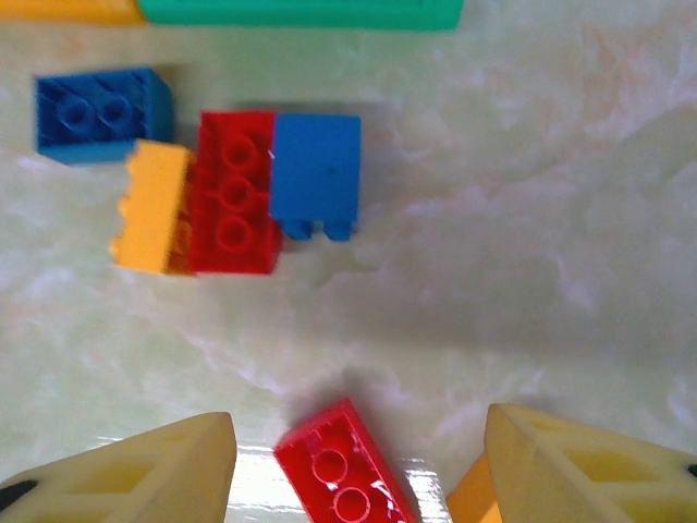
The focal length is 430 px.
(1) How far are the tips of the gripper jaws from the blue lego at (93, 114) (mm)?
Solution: about 164 mm
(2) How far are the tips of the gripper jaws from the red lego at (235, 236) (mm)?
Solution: about 98 mm
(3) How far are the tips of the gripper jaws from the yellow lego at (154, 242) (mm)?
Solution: about 105 mm
